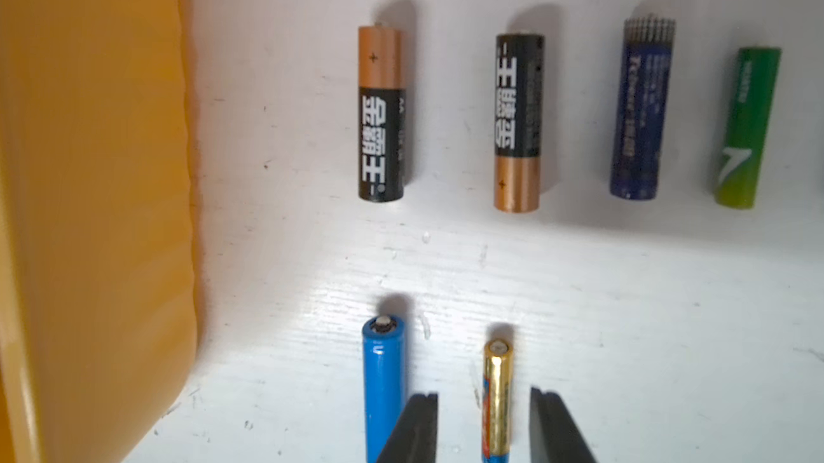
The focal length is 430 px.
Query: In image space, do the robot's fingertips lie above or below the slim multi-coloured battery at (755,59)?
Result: Below
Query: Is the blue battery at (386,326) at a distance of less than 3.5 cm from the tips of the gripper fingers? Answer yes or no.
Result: No
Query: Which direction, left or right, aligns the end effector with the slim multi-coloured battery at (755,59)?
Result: Right
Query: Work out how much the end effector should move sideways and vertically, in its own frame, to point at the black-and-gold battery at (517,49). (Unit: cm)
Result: 1.0 cm right; 6.4 cm up
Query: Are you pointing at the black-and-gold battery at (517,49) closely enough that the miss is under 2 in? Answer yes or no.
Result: No
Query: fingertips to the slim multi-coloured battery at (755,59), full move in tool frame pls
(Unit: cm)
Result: 7.4 cm right; 6.2 cm up; 5.3 cm forward
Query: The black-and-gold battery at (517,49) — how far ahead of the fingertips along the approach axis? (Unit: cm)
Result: Around 5.4 cm
